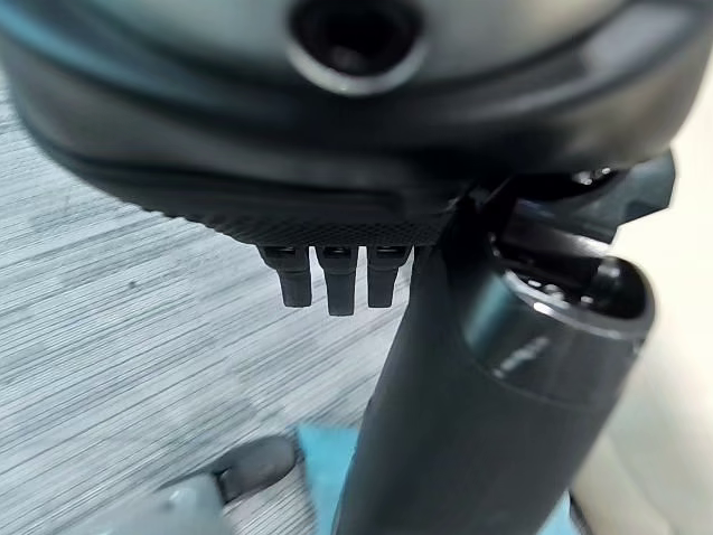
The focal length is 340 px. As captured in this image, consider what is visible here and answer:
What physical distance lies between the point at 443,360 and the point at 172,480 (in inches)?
23.43

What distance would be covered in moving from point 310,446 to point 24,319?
0.456 metres

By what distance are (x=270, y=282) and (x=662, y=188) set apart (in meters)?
0.571

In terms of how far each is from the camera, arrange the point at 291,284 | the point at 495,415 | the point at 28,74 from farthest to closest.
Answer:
the point at 291,284 → the point at 495,415 → the point at 28,74

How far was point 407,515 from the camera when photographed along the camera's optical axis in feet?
0.298

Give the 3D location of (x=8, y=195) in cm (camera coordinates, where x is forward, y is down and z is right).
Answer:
(52.6, -10.7, -51.8)

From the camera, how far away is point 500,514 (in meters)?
0.078

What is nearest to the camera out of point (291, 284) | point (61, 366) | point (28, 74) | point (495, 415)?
point (28, 74)

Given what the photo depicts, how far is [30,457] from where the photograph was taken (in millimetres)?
469

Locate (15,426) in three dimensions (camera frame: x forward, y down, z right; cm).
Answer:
(47.2, 22.0, -47.1)

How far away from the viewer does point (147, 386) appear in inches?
20.45

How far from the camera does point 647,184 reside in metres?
0.062

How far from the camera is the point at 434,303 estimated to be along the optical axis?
0.259 feet

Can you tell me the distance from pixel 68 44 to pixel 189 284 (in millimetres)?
570

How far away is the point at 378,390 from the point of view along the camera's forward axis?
0.102 meters

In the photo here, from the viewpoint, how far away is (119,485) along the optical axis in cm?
48.5

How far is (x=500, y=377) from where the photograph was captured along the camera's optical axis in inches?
2.61

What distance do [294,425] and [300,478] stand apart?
8.3cm

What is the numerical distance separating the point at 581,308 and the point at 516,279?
1.3 cm

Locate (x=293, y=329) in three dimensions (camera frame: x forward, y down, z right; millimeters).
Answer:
(586, 108, -108)

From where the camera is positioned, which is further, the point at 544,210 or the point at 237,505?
the point at 237,505

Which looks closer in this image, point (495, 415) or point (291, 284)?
point (495, 415)

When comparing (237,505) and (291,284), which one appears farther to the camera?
(237,505)
